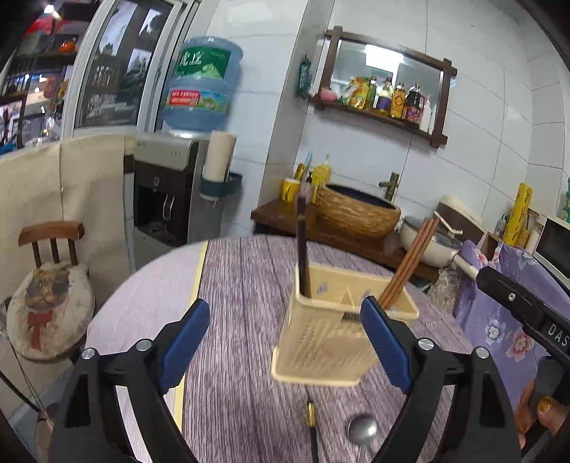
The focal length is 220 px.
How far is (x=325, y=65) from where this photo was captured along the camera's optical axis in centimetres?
94.6

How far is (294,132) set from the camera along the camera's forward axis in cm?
102.2

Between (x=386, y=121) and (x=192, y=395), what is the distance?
123.3 cm

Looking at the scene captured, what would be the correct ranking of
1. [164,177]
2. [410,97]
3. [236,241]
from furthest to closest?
[410,97], [164,177], [236,241]

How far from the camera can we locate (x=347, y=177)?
1.13 metres

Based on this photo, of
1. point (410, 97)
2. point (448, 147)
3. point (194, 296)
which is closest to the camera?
point (194, 296)

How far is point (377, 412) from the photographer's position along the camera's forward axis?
20.7 cm

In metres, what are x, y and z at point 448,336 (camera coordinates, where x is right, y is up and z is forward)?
(0.387, -0.242, 0.370)

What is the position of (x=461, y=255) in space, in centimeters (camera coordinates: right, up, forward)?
(68.8, -8.6, 65.6)

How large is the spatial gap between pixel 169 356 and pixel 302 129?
4.041 ft

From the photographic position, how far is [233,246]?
550 millimetres

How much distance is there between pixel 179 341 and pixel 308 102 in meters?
1.24

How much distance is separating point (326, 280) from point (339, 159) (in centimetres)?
100.1

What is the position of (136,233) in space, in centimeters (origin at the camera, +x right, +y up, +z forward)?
(-64.6, -0.2, 80.5)

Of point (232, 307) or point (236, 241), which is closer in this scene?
point (232, 307)

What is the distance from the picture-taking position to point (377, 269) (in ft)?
2.02

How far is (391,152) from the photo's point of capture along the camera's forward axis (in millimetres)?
1018

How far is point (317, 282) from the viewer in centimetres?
25.7

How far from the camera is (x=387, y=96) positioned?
2.835 ft

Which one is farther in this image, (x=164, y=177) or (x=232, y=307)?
(x=164, y=177)

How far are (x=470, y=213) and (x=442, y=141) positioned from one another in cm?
40.0

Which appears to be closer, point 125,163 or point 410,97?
point 125,163

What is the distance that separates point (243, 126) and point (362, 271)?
0.71m
